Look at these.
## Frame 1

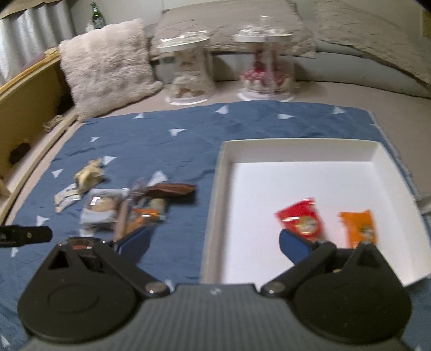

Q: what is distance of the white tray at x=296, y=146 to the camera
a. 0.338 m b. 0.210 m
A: a.
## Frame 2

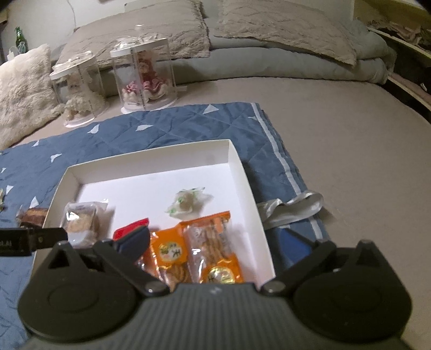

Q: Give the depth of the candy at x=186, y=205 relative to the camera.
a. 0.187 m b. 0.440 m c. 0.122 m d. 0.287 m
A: d.
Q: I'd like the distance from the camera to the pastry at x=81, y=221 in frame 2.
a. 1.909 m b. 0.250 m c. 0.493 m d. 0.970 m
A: b.
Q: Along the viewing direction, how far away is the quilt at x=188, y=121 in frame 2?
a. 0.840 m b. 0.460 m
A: b.
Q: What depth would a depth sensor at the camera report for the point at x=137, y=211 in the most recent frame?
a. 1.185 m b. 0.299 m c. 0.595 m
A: b.
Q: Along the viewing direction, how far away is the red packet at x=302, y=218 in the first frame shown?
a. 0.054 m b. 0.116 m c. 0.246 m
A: c.
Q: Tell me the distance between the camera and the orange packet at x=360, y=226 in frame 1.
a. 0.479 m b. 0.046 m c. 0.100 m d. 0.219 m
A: d.
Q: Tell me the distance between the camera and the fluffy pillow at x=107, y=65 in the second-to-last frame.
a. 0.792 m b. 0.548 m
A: b.
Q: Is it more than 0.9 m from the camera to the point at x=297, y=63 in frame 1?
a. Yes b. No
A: b.
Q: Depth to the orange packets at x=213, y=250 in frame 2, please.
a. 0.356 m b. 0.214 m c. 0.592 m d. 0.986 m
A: b.
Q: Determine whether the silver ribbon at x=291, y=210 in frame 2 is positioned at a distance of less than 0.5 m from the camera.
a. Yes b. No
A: a.
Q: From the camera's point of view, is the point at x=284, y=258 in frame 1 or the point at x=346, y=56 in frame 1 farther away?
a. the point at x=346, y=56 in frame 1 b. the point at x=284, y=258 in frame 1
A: a.
